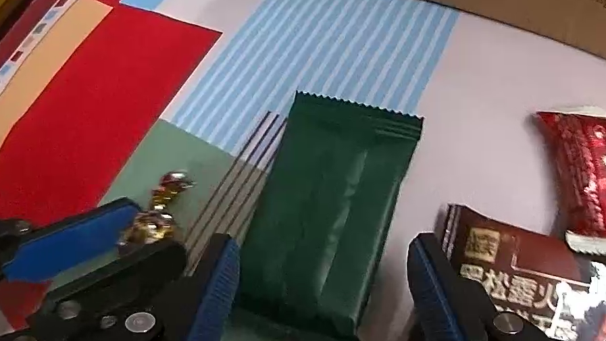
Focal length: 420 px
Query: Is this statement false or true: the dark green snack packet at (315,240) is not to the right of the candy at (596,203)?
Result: true
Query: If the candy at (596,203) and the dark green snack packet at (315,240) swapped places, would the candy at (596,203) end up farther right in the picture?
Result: no
